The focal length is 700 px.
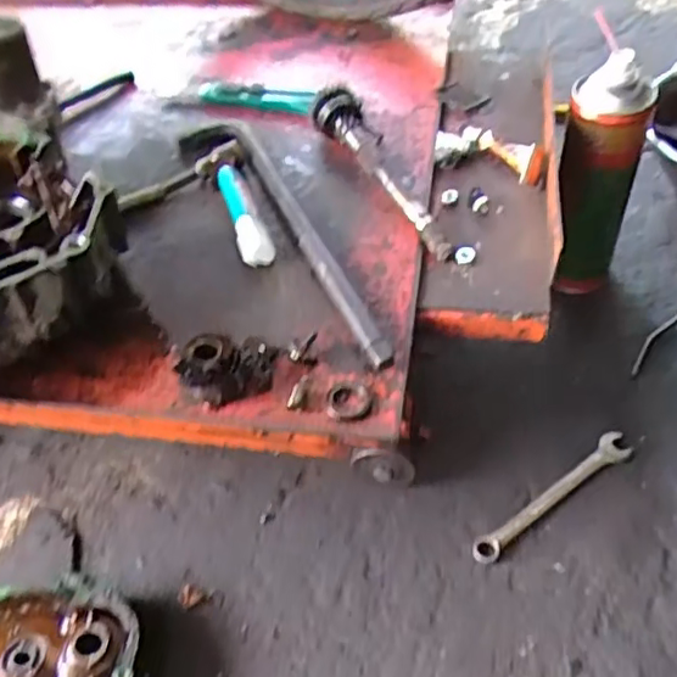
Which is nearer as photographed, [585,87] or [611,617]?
[611,617]

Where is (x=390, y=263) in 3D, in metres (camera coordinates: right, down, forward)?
(0.037, -0.053, 0.495)

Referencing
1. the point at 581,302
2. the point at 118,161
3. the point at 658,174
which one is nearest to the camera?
the point at 118,161

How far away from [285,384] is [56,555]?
25.7 cm

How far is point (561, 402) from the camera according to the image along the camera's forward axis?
2.060ft

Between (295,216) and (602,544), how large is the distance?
1.095 ft

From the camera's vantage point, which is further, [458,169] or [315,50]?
[315,50]

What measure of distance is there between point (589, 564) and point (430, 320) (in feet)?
0.713

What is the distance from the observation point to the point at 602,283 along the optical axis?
2.233ft

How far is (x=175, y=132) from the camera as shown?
624 mm

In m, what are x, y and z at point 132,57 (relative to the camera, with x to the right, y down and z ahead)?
(-0.226, -0.308, 0.768)

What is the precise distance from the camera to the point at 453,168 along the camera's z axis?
1.855ft

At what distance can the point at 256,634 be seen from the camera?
0.501 m

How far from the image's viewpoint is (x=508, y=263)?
1.629ft

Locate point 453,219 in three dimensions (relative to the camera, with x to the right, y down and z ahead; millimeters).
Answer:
(88, -91, 535)

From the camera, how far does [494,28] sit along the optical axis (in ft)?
3.563

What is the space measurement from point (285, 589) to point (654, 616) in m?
0.261

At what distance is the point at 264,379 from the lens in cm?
42.9

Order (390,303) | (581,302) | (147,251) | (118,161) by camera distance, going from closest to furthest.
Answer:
(390,303) → (147,251) → (118,161) → (581,302)

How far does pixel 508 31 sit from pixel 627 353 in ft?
2.132

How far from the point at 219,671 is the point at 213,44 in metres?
0.600

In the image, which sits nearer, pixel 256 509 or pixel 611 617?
pixel 611 617

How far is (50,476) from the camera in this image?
600mm
